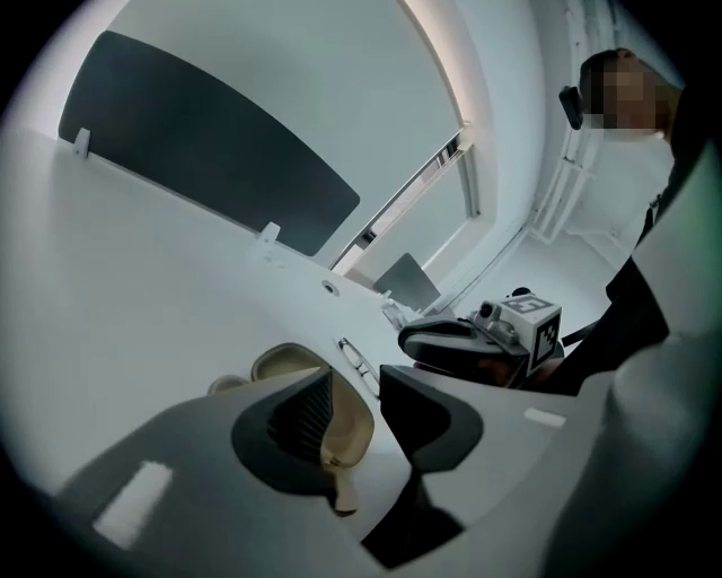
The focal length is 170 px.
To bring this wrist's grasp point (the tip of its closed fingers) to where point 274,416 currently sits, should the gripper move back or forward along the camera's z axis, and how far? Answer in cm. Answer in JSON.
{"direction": "back", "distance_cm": 5.2}

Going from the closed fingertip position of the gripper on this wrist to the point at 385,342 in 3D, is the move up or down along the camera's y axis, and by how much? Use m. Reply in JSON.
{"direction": "down", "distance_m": 0.113}

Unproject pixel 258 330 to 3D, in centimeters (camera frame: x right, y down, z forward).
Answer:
(-14.1, 6.1, 22.0)

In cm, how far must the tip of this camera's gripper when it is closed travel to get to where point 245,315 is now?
20.3

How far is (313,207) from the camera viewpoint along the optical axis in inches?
15.82

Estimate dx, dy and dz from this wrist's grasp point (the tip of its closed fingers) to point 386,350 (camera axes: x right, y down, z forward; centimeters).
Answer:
(7.3, 12.5, 35.2)

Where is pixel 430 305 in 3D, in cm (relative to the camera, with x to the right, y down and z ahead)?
(56.5, 14.0, 126.4)

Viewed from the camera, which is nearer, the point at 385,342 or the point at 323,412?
the point at 323,412

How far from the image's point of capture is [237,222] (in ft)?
1.13

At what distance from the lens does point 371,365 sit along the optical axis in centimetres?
35.7

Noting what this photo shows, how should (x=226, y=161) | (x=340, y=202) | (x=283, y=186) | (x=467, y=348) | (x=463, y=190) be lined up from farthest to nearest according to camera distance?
(x=463, y=190), (x=340, y=202), (x=283, y=186), (x=226, y=161), (x=467, y=348)

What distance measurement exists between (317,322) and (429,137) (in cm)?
81.5

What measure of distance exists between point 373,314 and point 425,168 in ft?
2.55

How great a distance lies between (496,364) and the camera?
128 millimetres

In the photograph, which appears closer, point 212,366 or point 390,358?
point 212,366

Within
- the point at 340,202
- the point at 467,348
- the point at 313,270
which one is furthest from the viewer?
the point at 313,270

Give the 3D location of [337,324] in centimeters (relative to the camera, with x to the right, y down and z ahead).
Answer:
(-4.6, 8.6, 38.6)

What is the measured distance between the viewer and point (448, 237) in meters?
1.20

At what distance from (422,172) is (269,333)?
3.117 feet

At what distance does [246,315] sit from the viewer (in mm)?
221

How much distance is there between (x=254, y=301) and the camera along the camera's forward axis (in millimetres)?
249

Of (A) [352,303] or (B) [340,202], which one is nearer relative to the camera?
(B) [340,202]

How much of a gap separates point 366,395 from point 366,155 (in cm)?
69.7

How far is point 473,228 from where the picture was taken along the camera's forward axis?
1.19m

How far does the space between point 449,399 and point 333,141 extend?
636 mm

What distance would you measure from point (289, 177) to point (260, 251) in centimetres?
17.9

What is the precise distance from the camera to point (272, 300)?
284 mm
